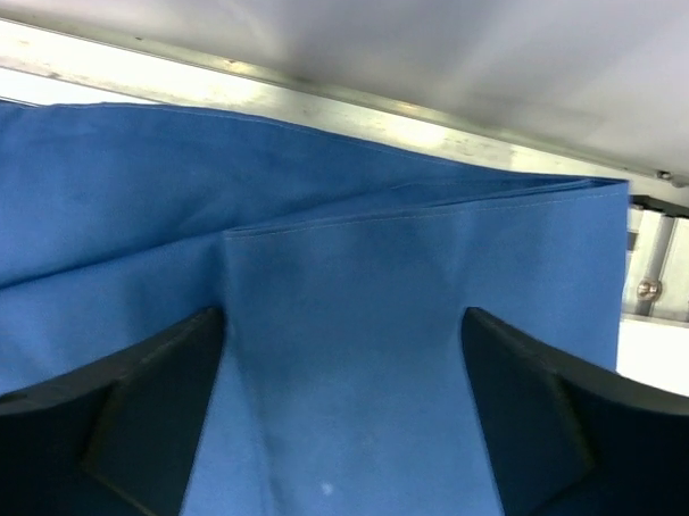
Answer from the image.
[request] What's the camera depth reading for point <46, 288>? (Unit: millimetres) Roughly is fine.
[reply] approx. 138 millimetres
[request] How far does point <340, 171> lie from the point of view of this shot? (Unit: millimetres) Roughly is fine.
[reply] approx. 159 millimetres
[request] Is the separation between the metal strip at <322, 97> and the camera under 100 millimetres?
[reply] nope
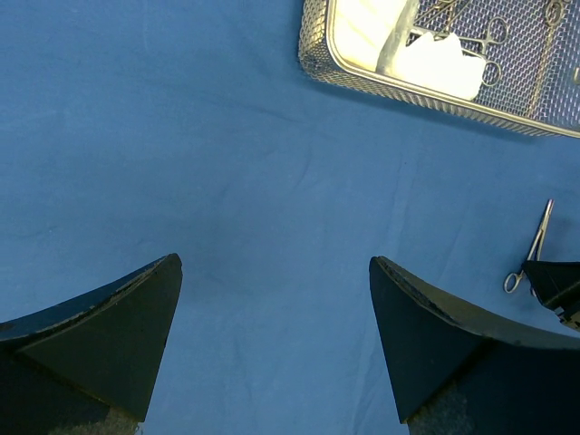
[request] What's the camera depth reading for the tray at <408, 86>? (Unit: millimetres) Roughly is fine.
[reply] approx. 288 millimetres
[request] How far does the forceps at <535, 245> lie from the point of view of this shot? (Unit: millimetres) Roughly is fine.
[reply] approx. 488 millimetres
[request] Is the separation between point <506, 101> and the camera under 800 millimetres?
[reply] yep
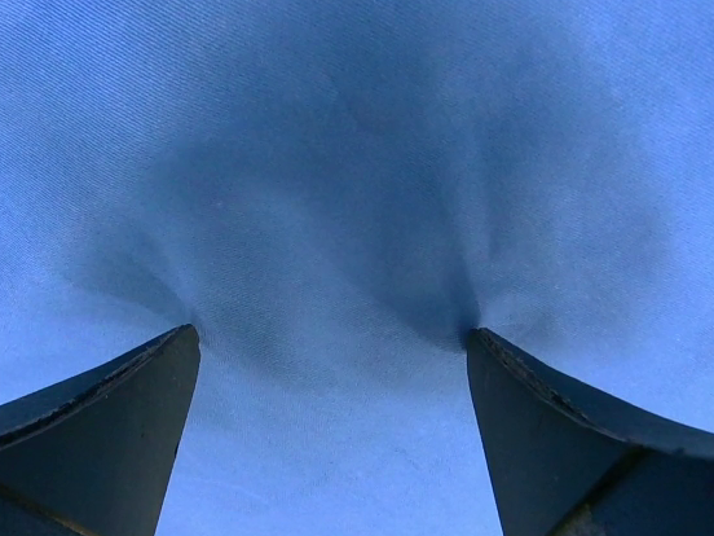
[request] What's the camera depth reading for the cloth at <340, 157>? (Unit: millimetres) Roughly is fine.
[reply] approx. 126 millimetres
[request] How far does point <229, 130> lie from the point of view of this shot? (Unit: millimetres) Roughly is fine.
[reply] approx. 123 millimetres
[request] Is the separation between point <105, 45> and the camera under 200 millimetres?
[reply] yep
